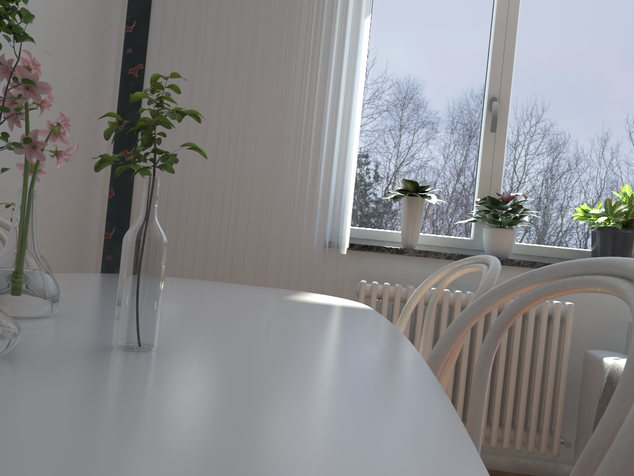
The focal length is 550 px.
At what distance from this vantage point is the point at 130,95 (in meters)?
2.64

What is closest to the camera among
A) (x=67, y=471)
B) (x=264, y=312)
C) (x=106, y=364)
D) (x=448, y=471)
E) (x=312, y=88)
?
(x=67, y=471)

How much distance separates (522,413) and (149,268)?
6.68 ft

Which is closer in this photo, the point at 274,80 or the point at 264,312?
the point at 264,312

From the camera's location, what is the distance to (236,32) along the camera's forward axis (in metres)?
2.53

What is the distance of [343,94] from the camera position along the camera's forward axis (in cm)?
245

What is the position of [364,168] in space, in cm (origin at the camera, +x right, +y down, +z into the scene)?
(24, -40, 278)

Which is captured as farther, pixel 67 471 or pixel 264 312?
pixel 264 312

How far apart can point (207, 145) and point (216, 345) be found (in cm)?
199

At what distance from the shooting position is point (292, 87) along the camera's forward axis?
250 cm

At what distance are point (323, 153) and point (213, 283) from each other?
45.1 inches

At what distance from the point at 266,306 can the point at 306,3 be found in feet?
6.01

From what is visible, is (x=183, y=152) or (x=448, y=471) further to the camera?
(x=183, y=152)

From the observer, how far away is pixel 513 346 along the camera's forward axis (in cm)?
223

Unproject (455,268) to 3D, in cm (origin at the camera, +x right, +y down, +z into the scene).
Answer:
(32, 5, 126)

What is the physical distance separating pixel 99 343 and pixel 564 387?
207cm

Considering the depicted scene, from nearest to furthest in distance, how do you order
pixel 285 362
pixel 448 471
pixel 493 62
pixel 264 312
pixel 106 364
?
pixel 448 471, pixel 106 364, pixel 285 362, pixel 264 312, pixel 493 62

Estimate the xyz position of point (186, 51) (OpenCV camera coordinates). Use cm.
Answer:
(-60, -91, 253)

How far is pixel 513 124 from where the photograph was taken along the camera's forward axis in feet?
8.86

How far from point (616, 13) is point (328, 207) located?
170 cm

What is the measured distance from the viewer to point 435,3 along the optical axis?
2.75 m

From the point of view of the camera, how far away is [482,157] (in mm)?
2676

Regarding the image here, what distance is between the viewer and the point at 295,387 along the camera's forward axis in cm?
49
